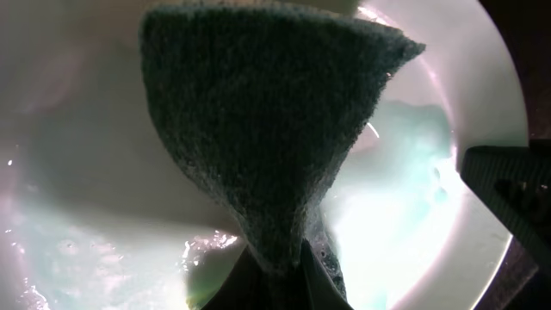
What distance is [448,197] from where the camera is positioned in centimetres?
11.8

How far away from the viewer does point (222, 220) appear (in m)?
0.10

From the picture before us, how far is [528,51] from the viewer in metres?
0.11

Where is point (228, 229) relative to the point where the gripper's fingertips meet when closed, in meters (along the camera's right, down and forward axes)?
(-0.017, -0.006, 0.011)

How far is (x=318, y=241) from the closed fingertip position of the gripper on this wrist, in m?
0.03

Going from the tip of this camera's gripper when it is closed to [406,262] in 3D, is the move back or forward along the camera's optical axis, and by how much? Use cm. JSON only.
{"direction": "forward", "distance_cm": 3.3}

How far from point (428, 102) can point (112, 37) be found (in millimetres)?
108

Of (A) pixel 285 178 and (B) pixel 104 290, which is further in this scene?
(B) pixel 104 290

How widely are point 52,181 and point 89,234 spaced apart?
0.02m

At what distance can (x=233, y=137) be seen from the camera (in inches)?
2.54

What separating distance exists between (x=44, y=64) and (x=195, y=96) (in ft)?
0.17

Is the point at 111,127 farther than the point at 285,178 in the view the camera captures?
Yes

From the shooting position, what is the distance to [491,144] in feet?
0.33

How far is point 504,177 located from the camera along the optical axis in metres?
0.09

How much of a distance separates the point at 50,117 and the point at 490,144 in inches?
5.81

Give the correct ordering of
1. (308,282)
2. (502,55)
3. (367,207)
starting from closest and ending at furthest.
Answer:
1. (308,282)
2. (502,55)
3. (367,207)

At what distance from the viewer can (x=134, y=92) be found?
3.35 inches

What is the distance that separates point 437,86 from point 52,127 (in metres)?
0.13

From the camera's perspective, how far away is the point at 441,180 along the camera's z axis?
115 millimetres

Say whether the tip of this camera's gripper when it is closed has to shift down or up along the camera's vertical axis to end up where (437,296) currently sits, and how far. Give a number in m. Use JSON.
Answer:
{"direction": "down", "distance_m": 0.032}

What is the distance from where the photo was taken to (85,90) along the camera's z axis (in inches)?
3.27

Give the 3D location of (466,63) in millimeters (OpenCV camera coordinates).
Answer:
(63, -31, 92)

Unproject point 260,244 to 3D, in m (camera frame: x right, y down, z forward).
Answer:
(-0.004, 0.023, 0.071)

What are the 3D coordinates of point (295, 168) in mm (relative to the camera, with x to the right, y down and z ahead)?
(4, 3, 67)

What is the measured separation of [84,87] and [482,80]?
0.13 m

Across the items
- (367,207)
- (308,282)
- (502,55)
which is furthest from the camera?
(367,207)
